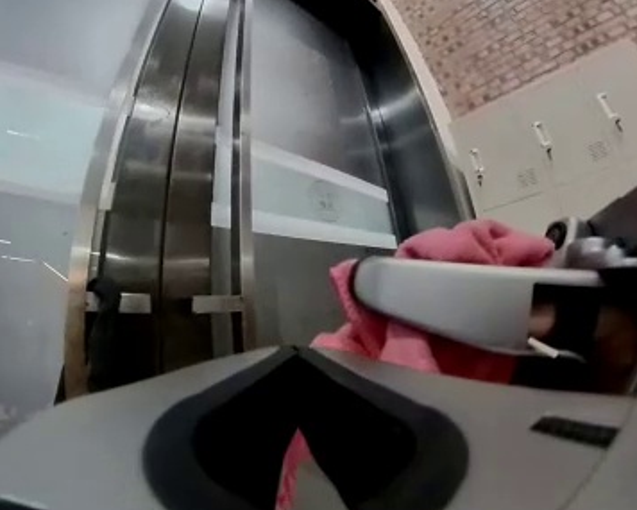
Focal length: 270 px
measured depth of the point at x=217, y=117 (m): 0.525
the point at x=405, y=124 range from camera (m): 1.067
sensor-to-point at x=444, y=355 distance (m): 0.122
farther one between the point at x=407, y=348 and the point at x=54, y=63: point at x=54, y=63
